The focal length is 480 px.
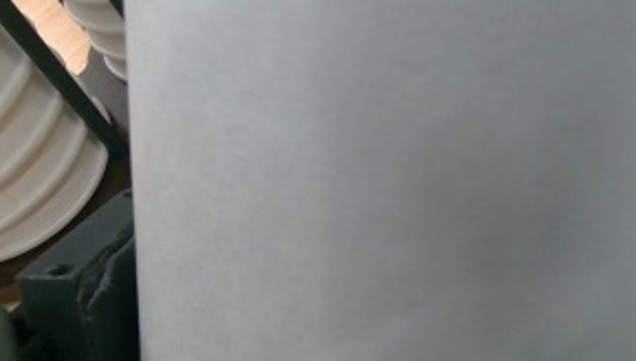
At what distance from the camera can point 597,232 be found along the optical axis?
0.05 m

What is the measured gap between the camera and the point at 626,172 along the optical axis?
4.5 centimetres

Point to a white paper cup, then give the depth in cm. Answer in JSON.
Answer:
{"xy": [439, 168], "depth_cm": 4.5}

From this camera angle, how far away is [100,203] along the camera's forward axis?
18.8cm

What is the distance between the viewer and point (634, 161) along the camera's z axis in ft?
0.15

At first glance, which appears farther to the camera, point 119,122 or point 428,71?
point 119,122

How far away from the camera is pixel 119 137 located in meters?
0.20

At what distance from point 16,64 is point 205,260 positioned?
13.8 centimetres

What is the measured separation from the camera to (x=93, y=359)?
7.0cm

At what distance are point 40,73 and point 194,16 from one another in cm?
14.4

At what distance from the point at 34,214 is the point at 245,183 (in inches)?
6.06

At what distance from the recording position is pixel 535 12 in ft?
0.13

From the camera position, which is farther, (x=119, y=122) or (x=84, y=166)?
(x=119, y=122)

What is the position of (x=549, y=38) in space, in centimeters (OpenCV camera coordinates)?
(2.0, -1.2, 4.1)

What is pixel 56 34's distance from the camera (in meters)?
0.28

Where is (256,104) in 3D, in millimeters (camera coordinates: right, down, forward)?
(-6, -7, 47)

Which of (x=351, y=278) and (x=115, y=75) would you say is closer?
(x=351, y=278)
